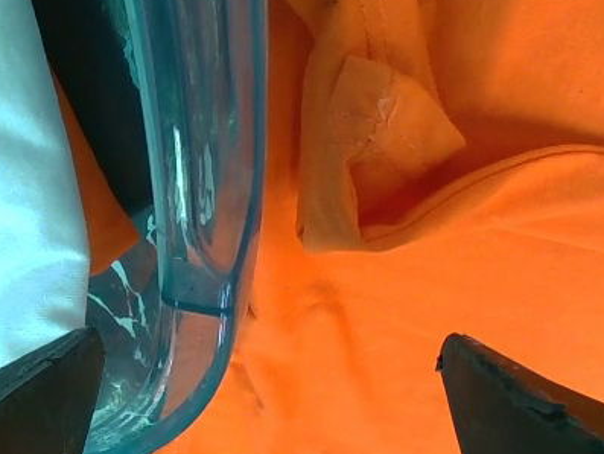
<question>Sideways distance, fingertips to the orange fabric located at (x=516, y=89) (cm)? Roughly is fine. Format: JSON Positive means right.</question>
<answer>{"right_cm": 7}</answer>
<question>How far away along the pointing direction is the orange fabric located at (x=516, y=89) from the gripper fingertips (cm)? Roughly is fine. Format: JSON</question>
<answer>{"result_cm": 7}</answer>
